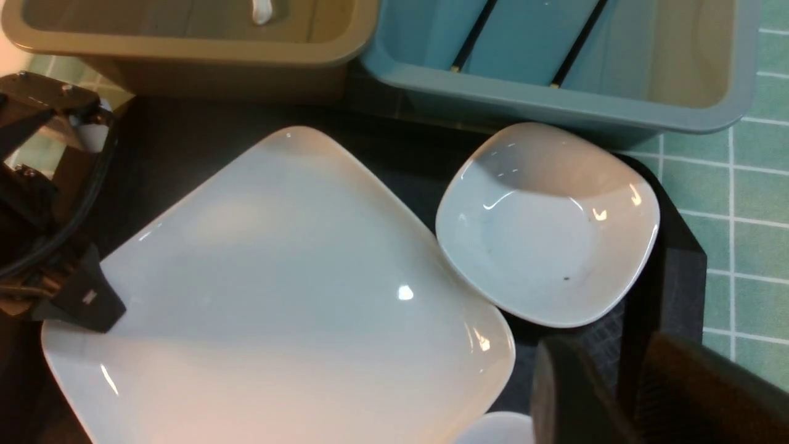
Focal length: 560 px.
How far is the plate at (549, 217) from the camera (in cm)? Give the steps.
Physical size: about 12.6 cm
Edge pixels: (464, 165), (631, 285)
Size in pixels = sqrt((631 - 464)^2 + (285 - 165)^2) = 206 px
Distance = focal length * physical size / size in pixels = 560 * 12.6 / 206 = 34.3 cm
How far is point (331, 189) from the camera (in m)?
0.395
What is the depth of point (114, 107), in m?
0.431
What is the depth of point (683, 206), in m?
0.392
